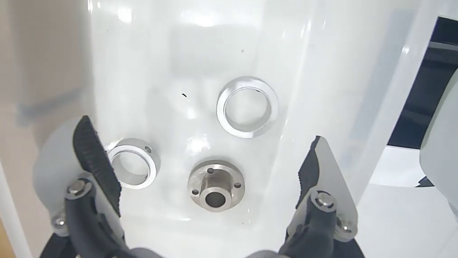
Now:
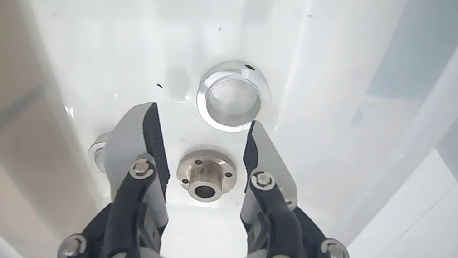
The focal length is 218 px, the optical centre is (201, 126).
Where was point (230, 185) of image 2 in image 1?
[238, 197]
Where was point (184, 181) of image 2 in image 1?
[193, 191]
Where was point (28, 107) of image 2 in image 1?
[67, 102]
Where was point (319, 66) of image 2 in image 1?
[317, 84]
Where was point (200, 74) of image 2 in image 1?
[221, 86]
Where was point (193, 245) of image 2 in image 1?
out of view
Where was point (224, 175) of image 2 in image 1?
[233, 185]
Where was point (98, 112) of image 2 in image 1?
[124, 117]
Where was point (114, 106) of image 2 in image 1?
[140, 111]
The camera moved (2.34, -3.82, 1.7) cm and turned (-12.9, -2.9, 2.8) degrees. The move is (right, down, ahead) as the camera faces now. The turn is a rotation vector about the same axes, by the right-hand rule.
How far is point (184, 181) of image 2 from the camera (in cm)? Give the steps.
In image 1: (193, 191)
Lens distortion: small
Corrected for the turn = (193, 191) rotated by (12.9, 2.9, -2.8) degrees = (206, 140)
Disparity in y = 140 − 181 = -41 px
Pixels from centre = 140 − 126 = 14 px
Depth = (focal length × move down − pixels from centre × move ahead) / disparity = (218 × (-3.82) − 14 × 1.7) / (-41) = (-832.76 − 23.8) / (-41) = -856.56 / (-41) = 20.9 cm
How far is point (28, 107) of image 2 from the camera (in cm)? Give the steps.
In image 1: (67, 102)
Lens distortion: too large to triangulate
Depth by eye ≈ 15.0 cm
